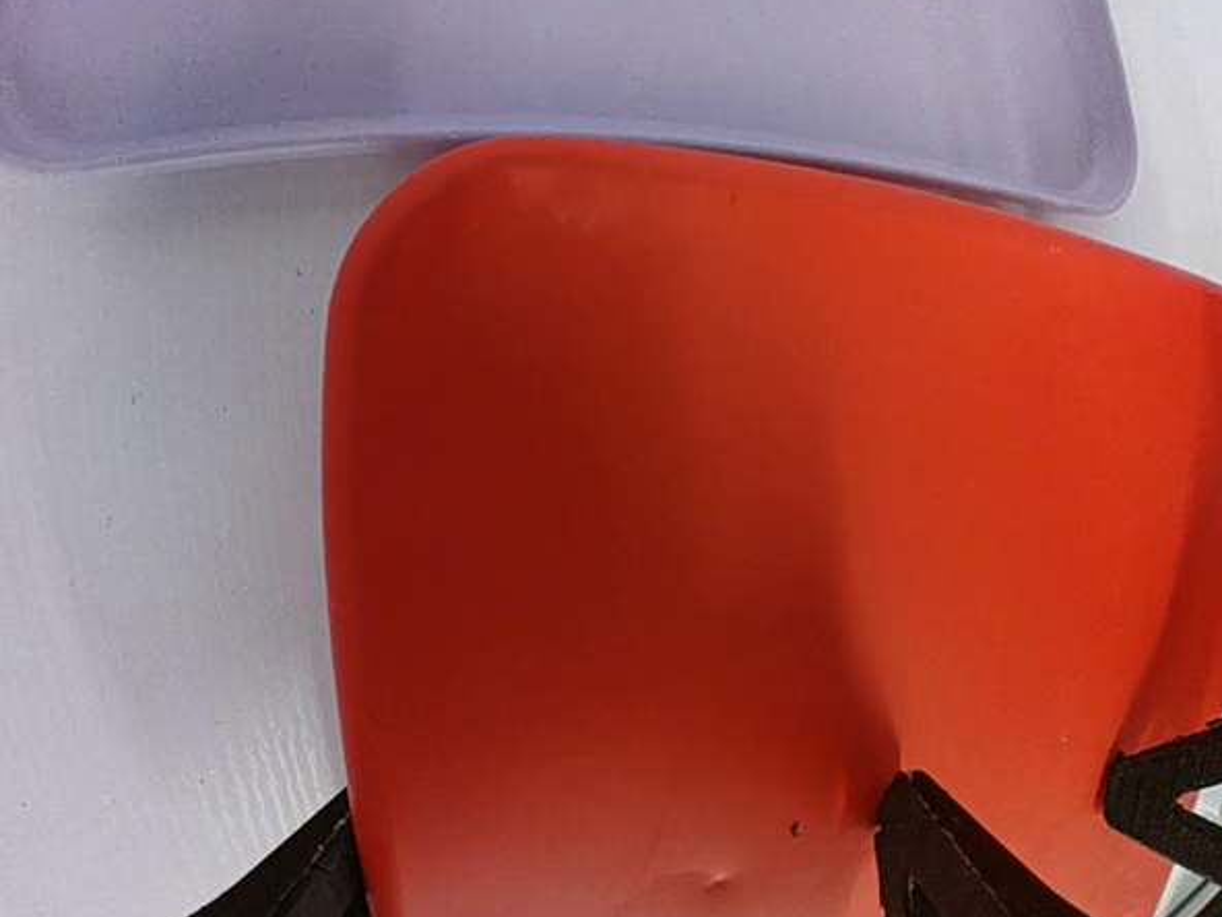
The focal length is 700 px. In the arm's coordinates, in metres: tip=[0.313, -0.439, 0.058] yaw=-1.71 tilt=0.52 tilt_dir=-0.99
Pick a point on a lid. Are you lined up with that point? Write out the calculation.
Lid: at (787, 515)
Going straight down, the gripper lands at: (639, 821)
Error right in the picture ≈ 0.013 m
Error up in the picture ≈ 0.047 m
Picture right, in the arm's axes = (cos(yaw), sin(yaw)) = (cos(-1.71), sin(-1.71)) = (-0.139, -0.990)
Picture up, in the arm's axes = (-sin(yaw), cos(yaw)) = (0.990, -0.139)
Move = error right · picture right + error up · picture up = 0.013 · (-0.139, -0.990) + 0.047 · (0.990, -0.139) = (0.045, -0.019) m
Target = tip + move = (0.313, -0.439) + (0.045, -0.019) = (0.358, -0.458) m
Distance to move = √(0.045² + (-0.019)²) = 0.049 m
Lined up (within 0.02 m)? 0.049 ≥ 0.02, so no
